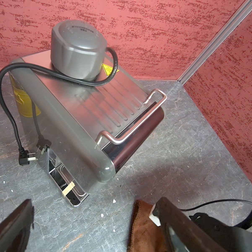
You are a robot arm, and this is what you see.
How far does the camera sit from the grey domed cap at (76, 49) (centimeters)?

about 15.9 centimeters

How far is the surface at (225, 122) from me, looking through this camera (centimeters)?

about 81.4 centimeters

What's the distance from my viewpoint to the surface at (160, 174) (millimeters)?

about 515 millimeters

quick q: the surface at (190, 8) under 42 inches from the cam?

yes

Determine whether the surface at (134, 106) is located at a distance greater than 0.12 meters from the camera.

yes

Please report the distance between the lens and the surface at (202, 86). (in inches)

about 34.9 inches

